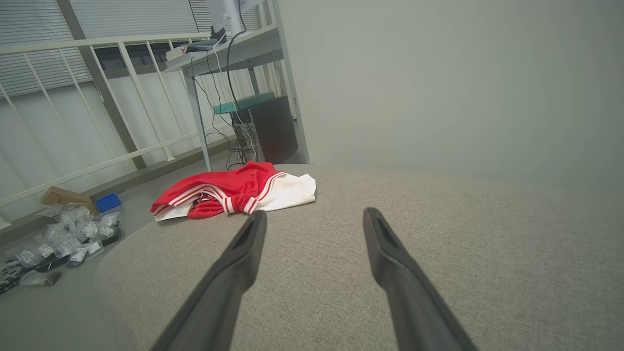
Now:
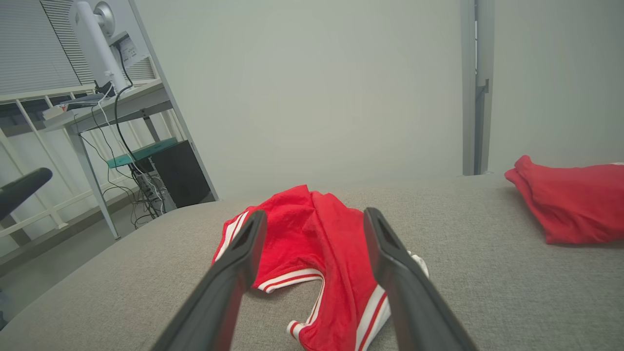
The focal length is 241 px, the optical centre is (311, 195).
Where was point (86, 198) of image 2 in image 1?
[191, 138]
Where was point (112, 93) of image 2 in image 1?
[224, 40]
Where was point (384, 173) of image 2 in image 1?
[528, 169]
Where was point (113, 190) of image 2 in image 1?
[214, 135]
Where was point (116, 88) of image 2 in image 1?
[230, 34]
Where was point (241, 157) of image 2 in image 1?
[343, 120]
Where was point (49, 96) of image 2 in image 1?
[172, 41]
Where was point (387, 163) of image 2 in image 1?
[539, 156]
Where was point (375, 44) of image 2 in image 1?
out of view
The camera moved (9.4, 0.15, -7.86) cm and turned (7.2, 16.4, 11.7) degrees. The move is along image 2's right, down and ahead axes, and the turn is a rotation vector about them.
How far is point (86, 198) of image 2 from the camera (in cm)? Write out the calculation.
Match in image 1: (191, 138)
Lens distortion: too large to triangulate
Depth: about 209.9 cm
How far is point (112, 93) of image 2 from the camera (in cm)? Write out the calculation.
Match in image 1: (224, 40)
Lens distortion: small
Corrected for the turn = (224, 40) rotated by (-7.2, -16.4, -11.7) degrees = (113, 87)
Shift in y = 87 - 93 = -6 px, too small to triangulate
Depth: about 108.5 cm
